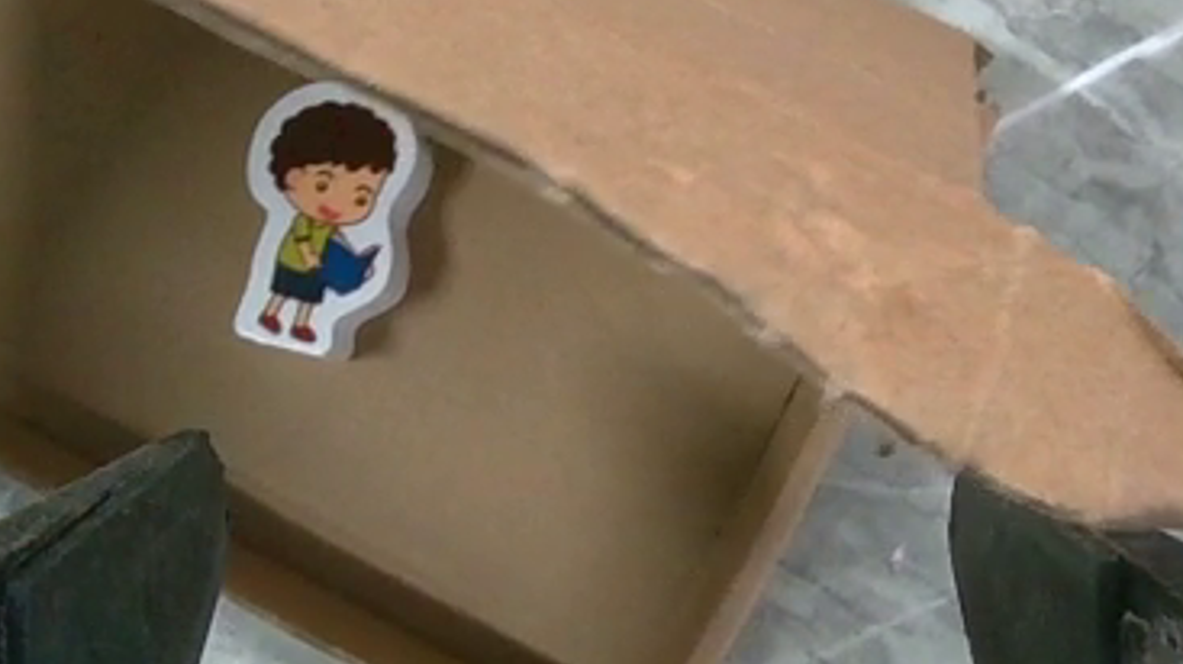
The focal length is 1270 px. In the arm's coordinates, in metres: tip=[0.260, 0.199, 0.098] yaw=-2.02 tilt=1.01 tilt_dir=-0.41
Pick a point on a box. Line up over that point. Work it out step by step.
Box: at (78, 17)
Going straight down, the gripper lands at: (647, 456)
Offset right in the picture ~ -0.114 m
Offset up in the picture ~ 0.086 m
Picture right, in the arm's axes = (cos(yaw), sin(yaw)) = (cos(-2.02), sin(-2.02)) = (-0.434, -0.901)
Picture up, in the arm's axes = (-sin(yaw), cos(yaw)) = (0.901, -0.434)
Move = offset right * picture right + offset up * picture up = -0.114 * (-0.434, -0.901) + 0.086 * (0.901, -0.434) = (0.127, 0.065) m
Goal = tip + move = (0.260, 0.199) + (0.127, 0.065) = (0.387, 0.264) m
Length of the move = sqrt(0.127**2 + 0.065**2) = 0.143 m
Lined up before moving (within 0.02 m)? 0.143 >= 0.02, so no
